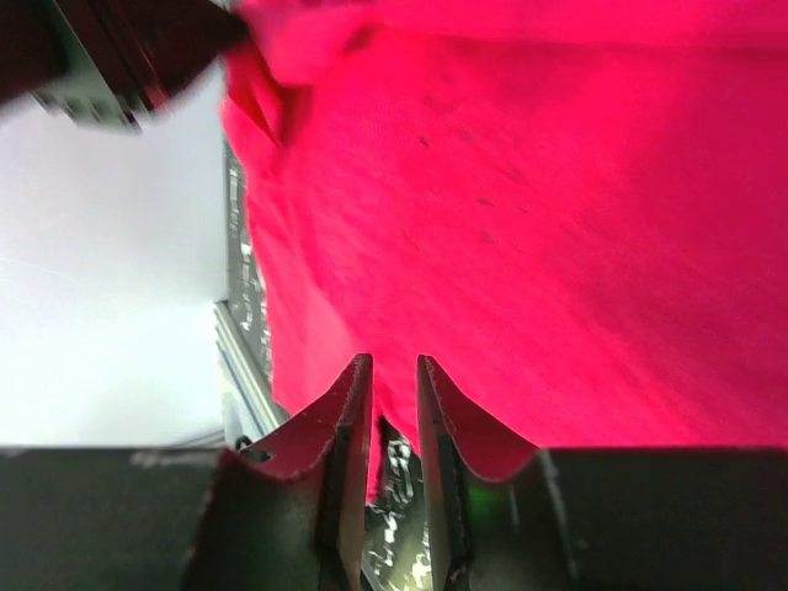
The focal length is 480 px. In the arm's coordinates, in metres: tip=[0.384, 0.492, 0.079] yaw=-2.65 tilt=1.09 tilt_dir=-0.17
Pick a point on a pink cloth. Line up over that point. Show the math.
Pink cloth: at (554, 222)
Spot straight below the gripper: (526, 326)
Gap right in the image ≈ 0.010 m
Gap up in the image ≈ 0.040 m
Image right, in the arm's axes = (cos(yaw), sin(yaw)) = (cos(-2.65), sin(-2.65)) = (-0.882, -0.472)
Image up, in the arm's axes = (-sin(yaw), cos(yaw)) = (0.472, -0.882)
Move = gap right × image right + gap up × image up = 0.010 × (-0.882, -0.472) + 0.040 × (0.472, -0.882) = (0.010, -0.040) m
Target = tip + move = (0.384, 0.492) + (0.010, -0.040) = (0.394, 0.452) m
Length of the move = √(0.010² + (-0.040)²) = 0.041 m
Lined up before the move (within 0.02 m)? 0.041 ≥ 0.02, so no
